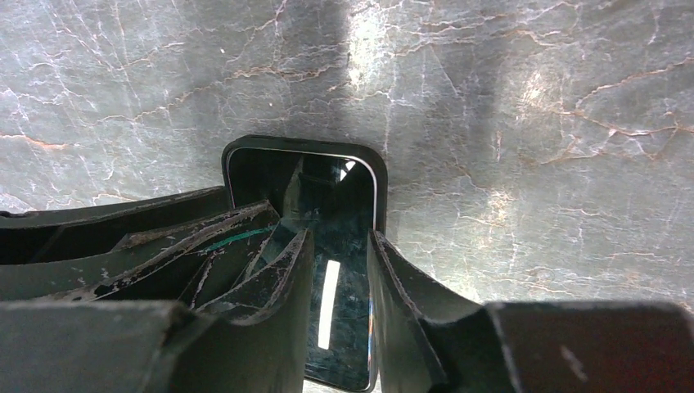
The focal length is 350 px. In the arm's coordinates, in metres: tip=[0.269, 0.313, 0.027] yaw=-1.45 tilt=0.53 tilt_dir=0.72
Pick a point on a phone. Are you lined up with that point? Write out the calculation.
Phone: at (322, 179)
Where the gripper would land: (347, 227)
Gap right in the image ≈ -0.011 m
Gap up in the image ≈ 0.022 m
Image right, in the arm's axes = (cos(yaw), sin(yaw)) = (cos(-1.45), sin(-1.45)) = (0.121, -0.993)
Image up, in the arm's axes = (-sin(yaw), cos(yaw)) = (0.993, 0.121)
Move = gap right × image right + gap up × image up = -0.011 × (0.121, -0.993) + 0.022 × (0.993, 0.121) = (0.021, 0.014) m
Target = tip + move = (0.269, 0.313) + (0.021, 0.014) = (0.290, 0.327) m
Distance to move = √(0.021² + 0.014²) = 0.025 m
Lined up (within 0.02 m)? 0.025 ≥ 0.02, so no
